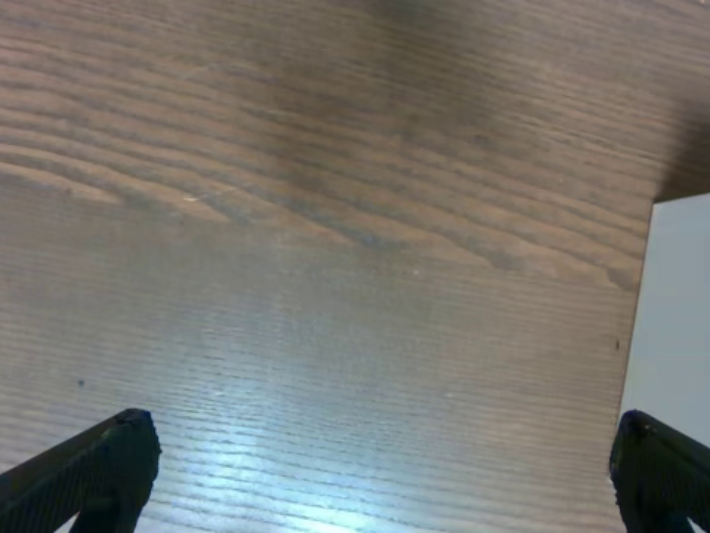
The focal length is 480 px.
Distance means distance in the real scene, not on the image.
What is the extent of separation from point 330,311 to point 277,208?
69mm

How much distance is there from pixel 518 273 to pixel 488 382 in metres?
0.07

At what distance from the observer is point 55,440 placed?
10.79 inches

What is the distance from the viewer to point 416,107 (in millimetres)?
294

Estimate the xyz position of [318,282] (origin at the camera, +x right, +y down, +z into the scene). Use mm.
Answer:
(-21, 9, 288)

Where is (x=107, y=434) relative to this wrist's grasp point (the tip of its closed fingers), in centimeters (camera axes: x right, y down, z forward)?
(-4.5, -0.5, -1.2)

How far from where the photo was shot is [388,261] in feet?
0.96

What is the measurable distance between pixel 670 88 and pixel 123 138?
0.35m

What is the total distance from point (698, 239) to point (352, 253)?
200 millimetres

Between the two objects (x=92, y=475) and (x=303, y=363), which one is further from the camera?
(x=303, y=363)

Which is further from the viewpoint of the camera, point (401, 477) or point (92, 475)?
point (401, 477)

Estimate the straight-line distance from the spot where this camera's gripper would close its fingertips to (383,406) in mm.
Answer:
203

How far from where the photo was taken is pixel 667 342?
273mm

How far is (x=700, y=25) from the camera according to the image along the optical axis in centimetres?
31.2

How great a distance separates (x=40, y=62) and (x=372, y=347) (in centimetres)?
24.7

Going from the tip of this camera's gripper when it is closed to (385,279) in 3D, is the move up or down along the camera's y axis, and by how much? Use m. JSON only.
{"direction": "up", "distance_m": 0.026}

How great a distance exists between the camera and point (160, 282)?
280 millimetres

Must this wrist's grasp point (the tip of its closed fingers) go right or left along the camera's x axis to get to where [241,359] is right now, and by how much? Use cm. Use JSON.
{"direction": "left", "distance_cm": 6.9}

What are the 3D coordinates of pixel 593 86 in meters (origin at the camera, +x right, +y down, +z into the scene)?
(0.156, -0.117, 0.305)

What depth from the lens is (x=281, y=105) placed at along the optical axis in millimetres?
286

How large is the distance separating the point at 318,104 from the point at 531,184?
0.14 m

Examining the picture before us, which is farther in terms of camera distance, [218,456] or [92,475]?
[218,456]

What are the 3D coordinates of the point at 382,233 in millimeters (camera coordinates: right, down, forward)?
(17, -20, 291)

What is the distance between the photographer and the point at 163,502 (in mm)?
279

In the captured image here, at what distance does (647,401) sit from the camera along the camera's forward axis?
11.05 inches
